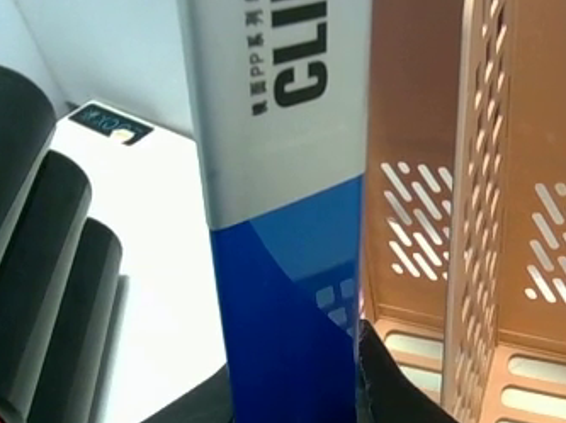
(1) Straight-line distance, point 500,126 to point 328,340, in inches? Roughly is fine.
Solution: Looks like 8 inches.
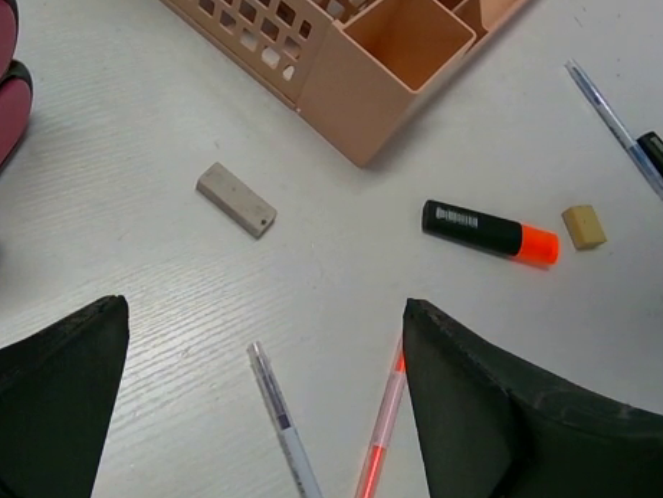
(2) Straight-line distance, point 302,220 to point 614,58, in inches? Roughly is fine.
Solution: Looks like 16 inches.
